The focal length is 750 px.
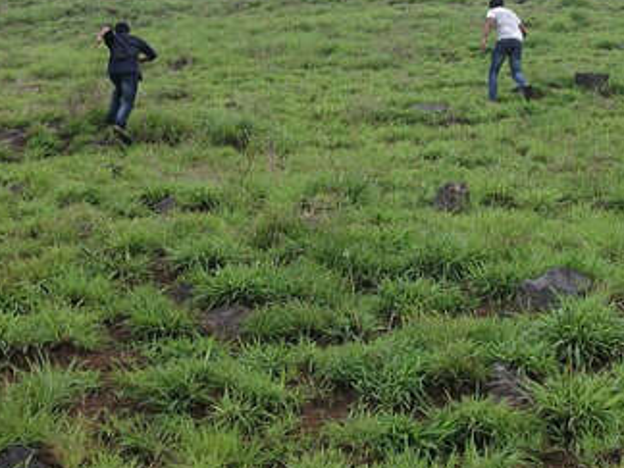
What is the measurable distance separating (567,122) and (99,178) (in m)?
7.54

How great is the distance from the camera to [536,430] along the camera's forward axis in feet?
14.0

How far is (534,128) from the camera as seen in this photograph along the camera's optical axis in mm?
12108

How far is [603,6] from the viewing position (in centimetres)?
2268

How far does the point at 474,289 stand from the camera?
624 cm

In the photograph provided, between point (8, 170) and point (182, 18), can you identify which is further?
point (182, 18)

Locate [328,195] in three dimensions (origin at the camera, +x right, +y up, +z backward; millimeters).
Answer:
(210, 455, -8770)

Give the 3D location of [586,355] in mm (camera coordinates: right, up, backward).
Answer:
(1896, -842, -5002)

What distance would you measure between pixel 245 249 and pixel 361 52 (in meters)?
12.8

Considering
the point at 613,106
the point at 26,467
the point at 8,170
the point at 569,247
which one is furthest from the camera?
the point at 613,106

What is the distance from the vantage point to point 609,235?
7.14m

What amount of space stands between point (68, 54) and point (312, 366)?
17042 mm

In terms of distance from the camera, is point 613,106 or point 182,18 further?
point 182,18

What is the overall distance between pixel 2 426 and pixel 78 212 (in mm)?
4352

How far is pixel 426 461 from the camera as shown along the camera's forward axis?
160 inches

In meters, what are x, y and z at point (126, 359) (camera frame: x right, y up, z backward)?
(-1.29, -0.88, -5.60)

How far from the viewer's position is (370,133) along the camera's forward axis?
12322mm

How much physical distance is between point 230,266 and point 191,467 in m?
2.63

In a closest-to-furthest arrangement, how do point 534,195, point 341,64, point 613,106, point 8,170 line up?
point 534,195, point 8,170, point 613,106, point 341,64

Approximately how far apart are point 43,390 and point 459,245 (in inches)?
140

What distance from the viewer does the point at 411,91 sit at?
15.0m

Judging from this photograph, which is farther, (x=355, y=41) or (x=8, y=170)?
(x=355, y=41)

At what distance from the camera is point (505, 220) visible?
25.3 ft
